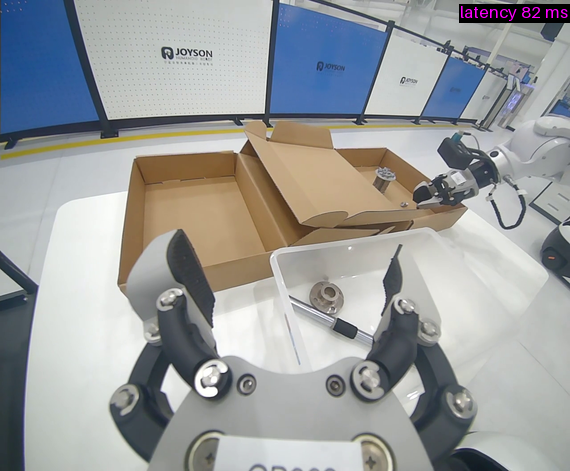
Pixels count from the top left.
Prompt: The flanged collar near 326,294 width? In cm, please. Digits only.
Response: 5.6

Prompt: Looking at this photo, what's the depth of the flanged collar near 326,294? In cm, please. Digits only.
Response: 34.6

